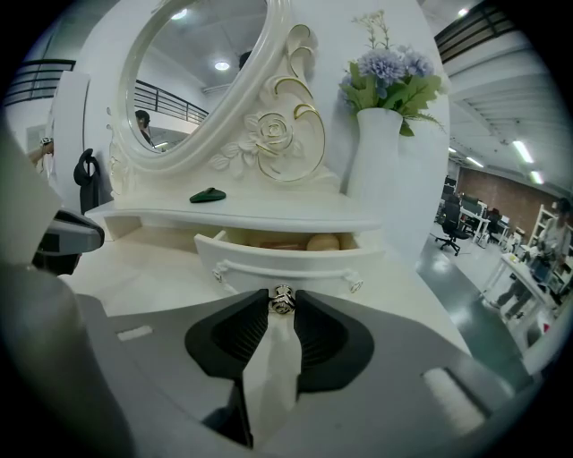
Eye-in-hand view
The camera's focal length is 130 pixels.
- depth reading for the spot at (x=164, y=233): 264 millimetres.
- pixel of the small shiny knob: (x=282, y=298)
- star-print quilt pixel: Can't see any star-print quilt.
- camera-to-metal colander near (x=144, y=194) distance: Not in view.
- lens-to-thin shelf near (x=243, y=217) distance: 125 millimetres.
